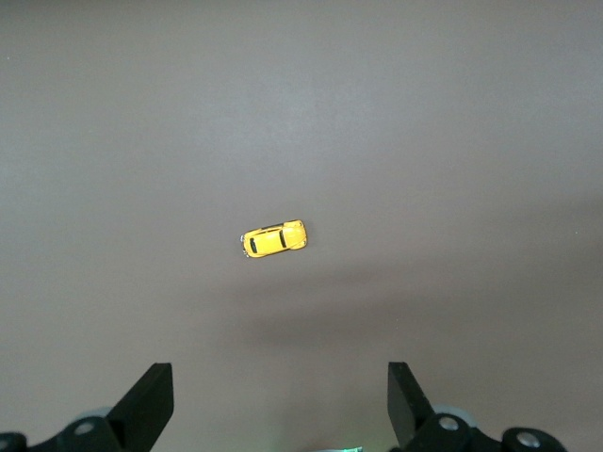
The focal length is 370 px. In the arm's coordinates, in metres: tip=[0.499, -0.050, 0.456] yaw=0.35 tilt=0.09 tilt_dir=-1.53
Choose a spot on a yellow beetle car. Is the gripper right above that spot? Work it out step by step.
Yellow beetle car: pixel (273, 239)
Where the gripper would land: (305, 220)
Error right in the image ≈ -0.052 m
Error up in the image ≈ -0.026 m
Image right, in the arm's axes = (cos(yaw), sin(yaw)) = (cos(0.35), sin(0.35)) = (0.939, 0.343)
Image up, in the arm's axes = (-sin(yaw), cos(yaw)) = (-0.343, 0.939)
Move = error right * image right + error up * image up = -0.052 * (0.939, 0.343) + (-0.026) * (-0.343, 0.939) = (-0.040, -0.042) m
Goal = tip + move = (0.499, -0.050) + (-0.040, -0.042) = (0.459, -0.092) m
Distance to move = sqrt((-0.040)^2 + (-0.042)^2) = 0.058 m
Lined up (within 0.02 m)? 0.058 >= 0.02, so no
